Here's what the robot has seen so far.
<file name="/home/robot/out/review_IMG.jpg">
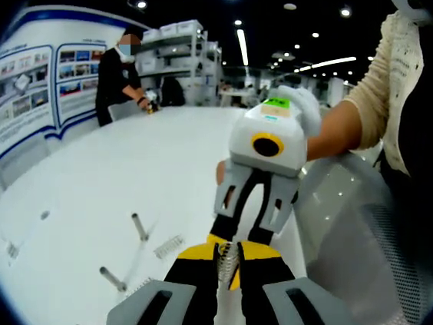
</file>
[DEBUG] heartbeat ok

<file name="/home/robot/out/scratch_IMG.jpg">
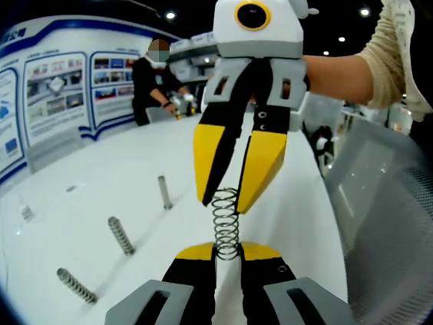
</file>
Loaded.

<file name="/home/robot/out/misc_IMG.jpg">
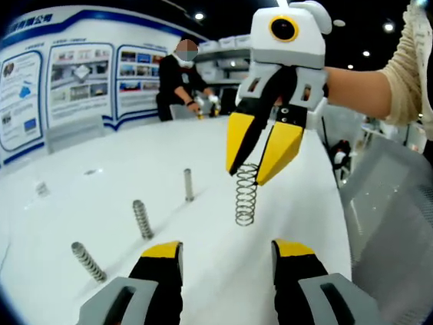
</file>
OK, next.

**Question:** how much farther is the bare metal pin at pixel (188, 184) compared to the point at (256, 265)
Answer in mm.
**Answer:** 109

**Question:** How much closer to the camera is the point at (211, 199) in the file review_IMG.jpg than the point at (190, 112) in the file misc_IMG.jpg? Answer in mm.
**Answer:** 1253

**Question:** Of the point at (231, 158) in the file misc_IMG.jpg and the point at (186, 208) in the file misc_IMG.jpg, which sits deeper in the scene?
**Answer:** point at (186, 208) in the file misc_IMG.jpg

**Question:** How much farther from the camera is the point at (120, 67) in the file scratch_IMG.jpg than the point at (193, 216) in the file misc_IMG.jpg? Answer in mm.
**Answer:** 1575

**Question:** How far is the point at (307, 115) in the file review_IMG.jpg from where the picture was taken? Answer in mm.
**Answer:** 124

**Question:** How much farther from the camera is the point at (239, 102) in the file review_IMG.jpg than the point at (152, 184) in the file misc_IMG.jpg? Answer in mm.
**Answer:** 5144

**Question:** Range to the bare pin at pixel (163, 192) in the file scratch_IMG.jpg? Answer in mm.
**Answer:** 246

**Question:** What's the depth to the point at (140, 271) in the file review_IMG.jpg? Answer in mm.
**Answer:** 186

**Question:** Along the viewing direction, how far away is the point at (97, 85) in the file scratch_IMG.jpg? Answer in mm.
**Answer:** 1566

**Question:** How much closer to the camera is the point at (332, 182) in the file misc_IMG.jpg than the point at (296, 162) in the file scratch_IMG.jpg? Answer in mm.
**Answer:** 71

